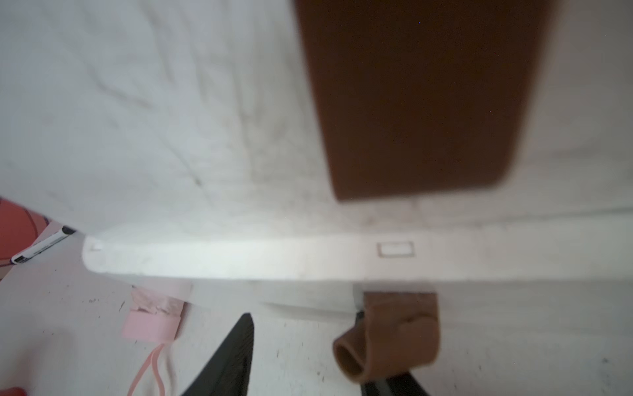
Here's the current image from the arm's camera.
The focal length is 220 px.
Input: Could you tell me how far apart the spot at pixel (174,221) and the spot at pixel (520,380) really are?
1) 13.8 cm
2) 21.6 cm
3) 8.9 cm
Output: 2) 21.6 cm
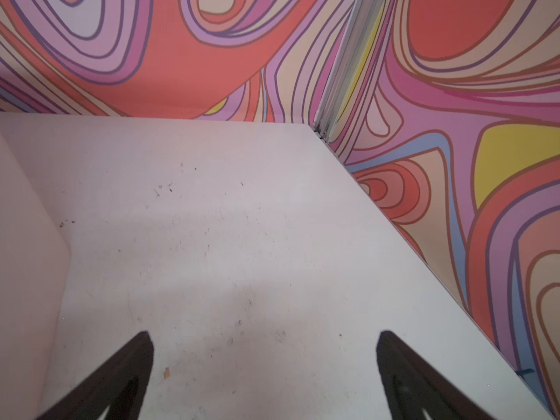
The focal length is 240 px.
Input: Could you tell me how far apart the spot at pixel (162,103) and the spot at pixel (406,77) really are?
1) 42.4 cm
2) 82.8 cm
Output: 1) 42.4 cm
